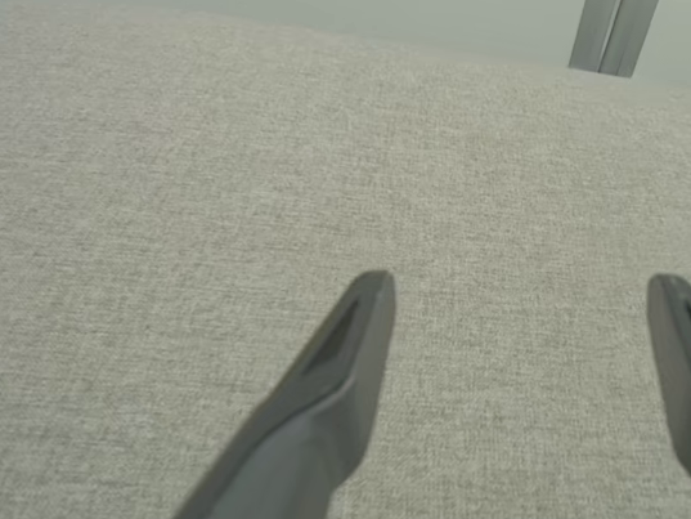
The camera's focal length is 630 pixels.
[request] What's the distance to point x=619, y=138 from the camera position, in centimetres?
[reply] 28.3
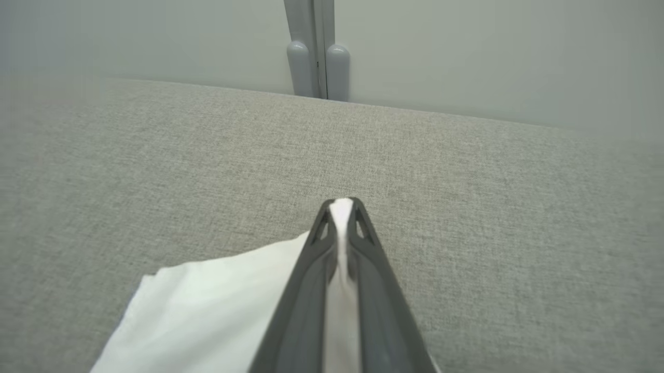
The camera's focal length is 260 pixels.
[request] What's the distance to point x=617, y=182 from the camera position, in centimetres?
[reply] 14.8
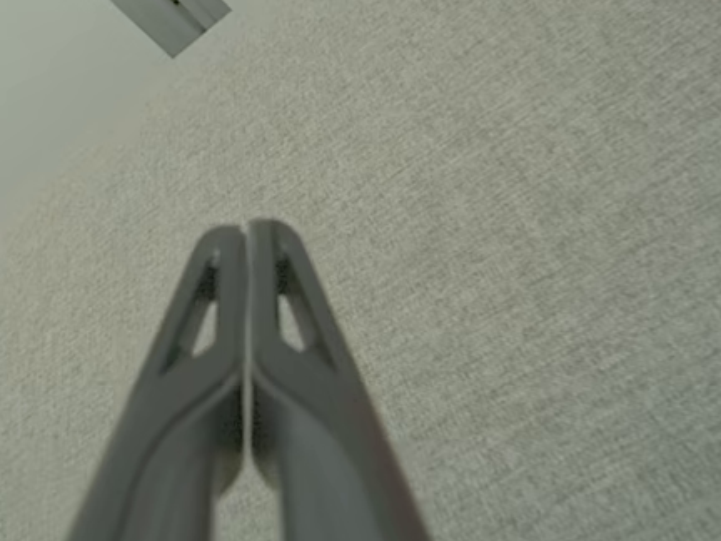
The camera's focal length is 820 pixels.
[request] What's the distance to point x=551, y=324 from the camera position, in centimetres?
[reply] 20.1
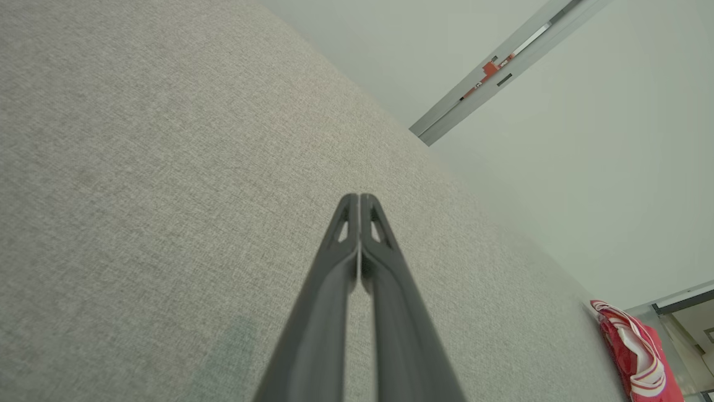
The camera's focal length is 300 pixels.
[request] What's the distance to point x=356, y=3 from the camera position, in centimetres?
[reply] 59.2
